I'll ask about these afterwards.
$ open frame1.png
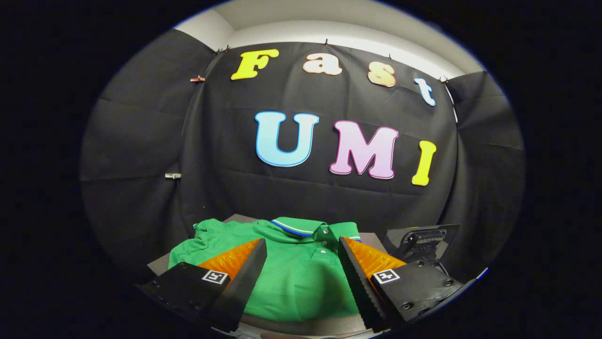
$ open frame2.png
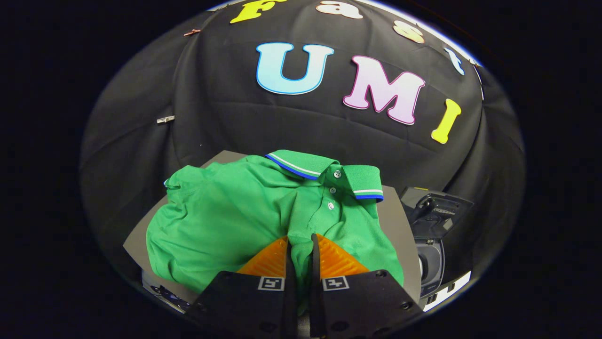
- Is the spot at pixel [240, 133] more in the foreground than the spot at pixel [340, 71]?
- no
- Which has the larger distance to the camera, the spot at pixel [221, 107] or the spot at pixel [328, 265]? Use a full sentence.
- In this photo, of the spot at pixel [221, 107] and the spot at pixel [328, 265], the more distant one is the spot at pixel [221, 107].
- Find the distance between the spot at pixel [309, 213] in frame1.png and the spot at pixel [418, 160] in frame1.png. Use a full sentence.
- A straight line from the spot at pixel [309, 213] in frame1.png to the spot at pixel [418, 160] in frame1.png would be 741 mm long.
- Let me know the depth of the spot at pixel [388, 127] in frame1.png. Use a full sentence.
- The spot at pixel [388, 127] in frame1.png is at a depth of 713 mm.
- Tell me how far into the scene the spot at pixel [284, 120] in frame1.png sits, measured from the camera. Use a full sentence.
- The camera sees the spot at pixel [284, 120] in frame1.png at a depth of 732 mm.
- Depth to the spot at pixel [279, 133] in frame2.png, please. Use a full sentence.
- The distance between the lens and the spot at pixel [279, 133] in frame2.png is 692 mm.
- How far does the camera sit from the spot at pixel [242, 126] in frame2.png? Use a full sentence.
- The camera is separated from the spot at pixel [242, 126] in frame2.png by 673 mm.
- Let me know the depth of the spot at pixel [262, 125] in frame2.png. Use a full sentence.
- The depth of the spot at pixel [262, 125] in frame2.png is 667 mm.
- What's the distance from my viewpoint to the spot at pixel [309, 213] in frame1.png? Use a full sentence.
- The distance between the camera and the spot at pixel [309, 213] in frame1.png comes out to 789 mm.
